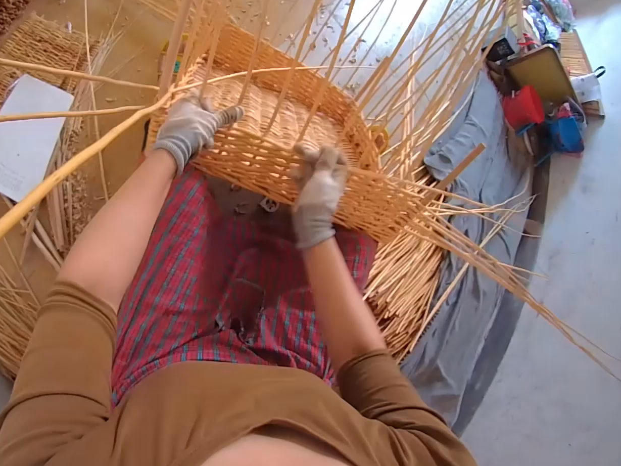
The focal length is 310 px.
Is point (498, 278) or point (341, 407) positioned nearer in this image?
point (341, 407)

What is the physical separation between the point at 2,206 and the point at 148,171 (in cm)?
65.5

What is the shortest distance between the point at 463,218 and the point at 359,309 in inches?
38.05

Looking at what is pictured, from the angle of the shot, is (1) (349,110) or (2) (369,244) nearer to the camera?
(2) (369,244)

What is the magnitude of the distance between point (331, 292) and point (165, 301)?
0.828 feet

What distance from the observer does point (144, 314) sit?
1.388ft

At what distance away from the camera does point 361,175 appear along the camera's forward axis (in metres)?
0.578

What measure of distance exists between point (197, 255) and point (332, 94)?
2.453ft

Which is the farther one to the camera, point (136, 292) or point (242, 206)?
point (242, 206)

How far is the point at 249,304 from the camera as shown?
63.3 cm

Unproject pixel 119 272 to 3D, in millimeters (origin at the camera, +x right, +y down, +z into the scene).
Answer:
(-202, 44, 287)

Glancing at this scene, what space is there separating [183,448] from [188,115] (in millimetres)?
388

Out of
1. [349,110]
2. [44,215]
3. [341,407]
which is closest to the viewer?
[341,407]

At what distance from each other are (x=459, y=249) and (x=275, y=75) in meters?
0.718

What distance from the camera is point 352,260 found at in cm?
60.4

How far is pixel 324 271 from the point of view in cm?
44.7

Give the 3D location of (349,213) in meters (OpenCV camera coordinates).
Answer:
(0.079, -0.038, 0.630)

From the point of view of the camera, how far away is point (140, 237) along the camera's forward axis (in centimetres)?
32.1

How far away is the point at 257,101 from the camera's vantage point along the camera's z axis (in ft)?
2.585

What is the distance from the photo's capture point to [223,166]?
0.508 meters

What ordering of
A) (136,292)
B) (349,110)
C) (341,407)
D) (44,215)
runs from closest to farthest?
(341,407), (136,292), (44,215), (349,110)

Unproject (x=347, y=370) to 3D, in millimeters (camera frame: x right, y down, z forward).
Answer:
(58, 190, 405)

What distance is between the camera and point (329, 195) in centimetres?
46.7
